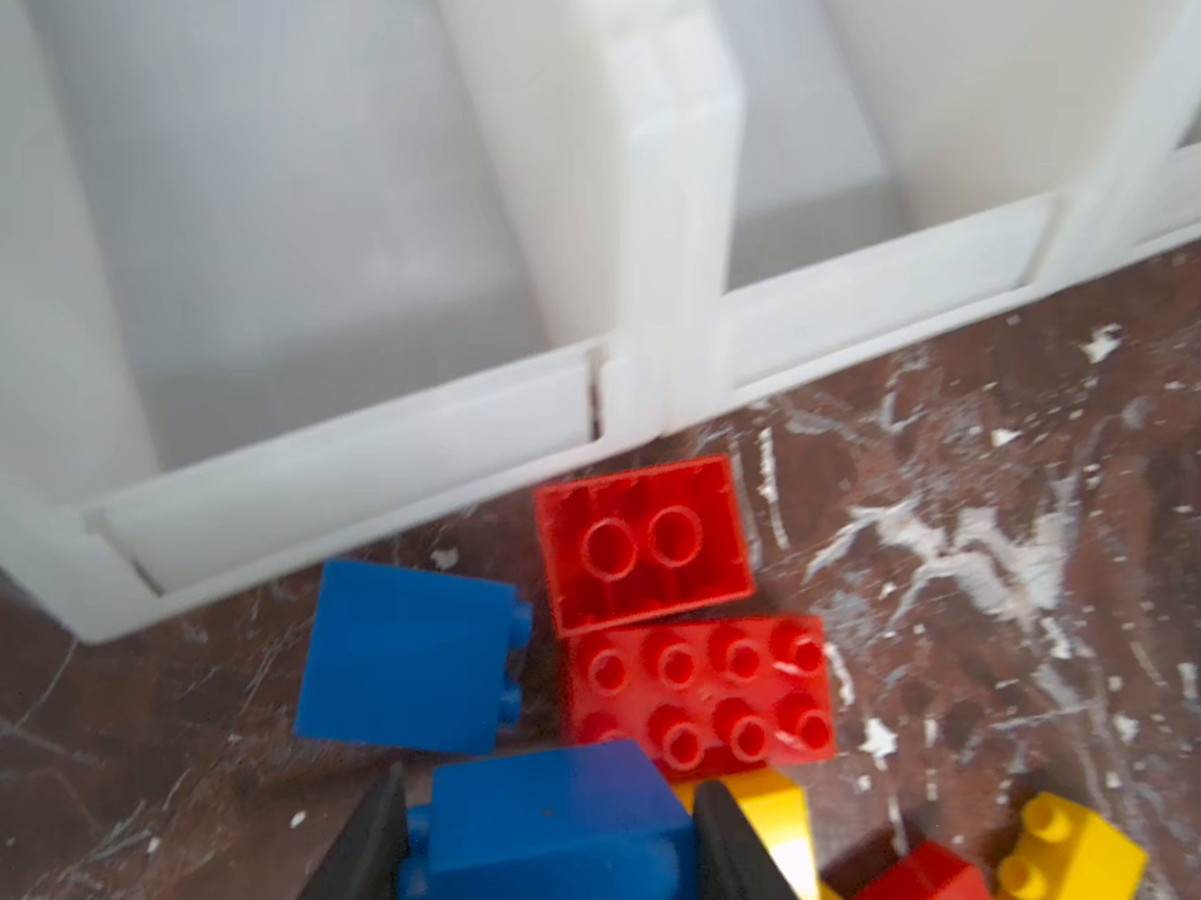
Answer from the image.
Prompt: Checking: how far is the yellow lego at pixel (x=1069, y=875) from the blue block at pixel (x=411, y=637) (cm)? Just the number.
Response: 17.8

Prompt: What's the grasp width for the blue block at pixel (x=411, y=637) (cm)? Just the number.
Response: 3.8

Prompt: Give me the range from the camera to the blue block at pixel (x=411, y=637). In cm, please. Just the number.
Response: 12.4

